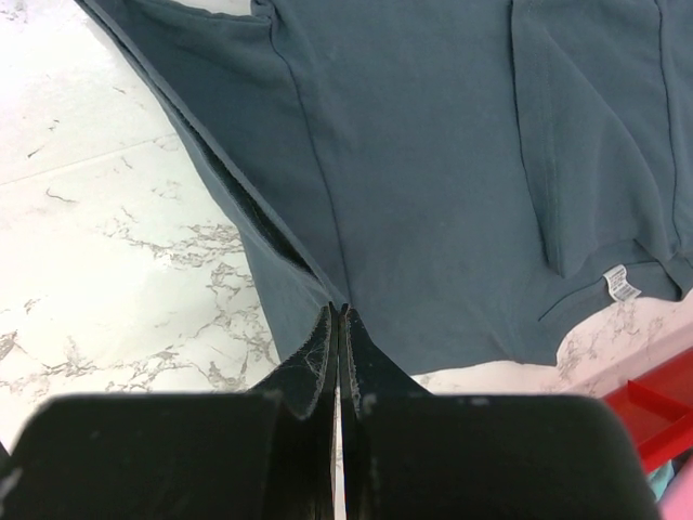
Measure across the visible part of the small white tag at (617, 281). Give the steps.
Actual size ≈ 2.9 cm
Edge pixels: (610, 269), (630, 300)
Size in pixels = sqrt((630 - 610)^2 + (300 - 269)^2) = 37 px
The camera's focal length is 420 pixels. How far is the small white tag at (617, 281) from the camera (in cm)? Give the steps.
Distance from the camera = focal length * actual size / size in pixels = 420 * 2.9 / 37 = 32.9 cm
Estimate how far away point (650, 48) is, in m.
0.303
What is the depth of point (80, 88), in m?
0.202
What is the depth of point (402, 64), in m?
0.250
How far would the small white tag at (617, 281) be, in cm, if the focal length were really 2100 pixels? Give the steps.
Distance from the camera = focal length * actual size / size in pixels = 2100 * 2.9 / 37 = 164.6 cm
